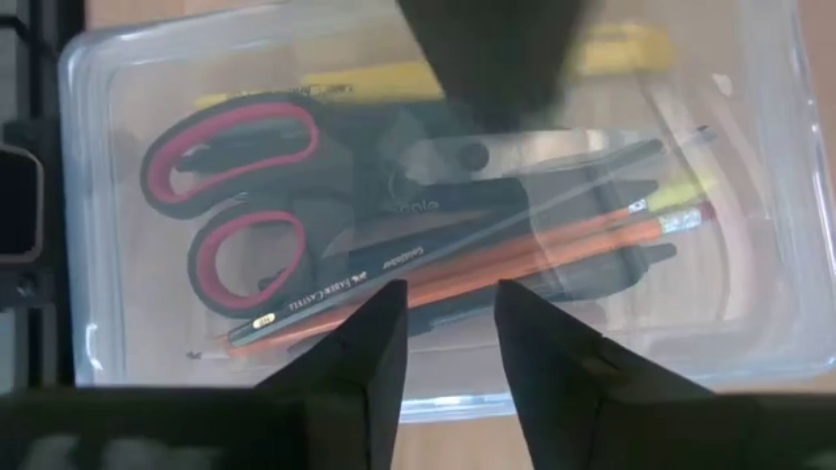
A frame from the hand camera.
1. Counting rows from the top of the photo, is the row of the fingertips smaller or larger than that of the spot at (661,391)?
smaller
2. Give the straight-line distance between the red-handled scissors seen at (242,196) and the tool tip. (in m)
0.101 meters
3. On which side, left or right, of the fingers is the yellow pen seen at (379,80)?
left
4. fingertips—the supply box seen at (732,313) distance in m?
0.104 meters
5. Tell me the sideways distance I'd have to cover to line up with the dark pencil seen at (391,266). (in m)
0.020 meters left
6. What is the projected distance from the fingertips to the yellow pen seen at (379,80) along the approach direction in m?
0.077 meters
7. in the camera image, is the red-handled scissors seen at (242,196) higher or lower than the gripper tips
higher
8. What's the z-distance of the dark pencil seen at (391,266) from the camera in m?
0.154 meters
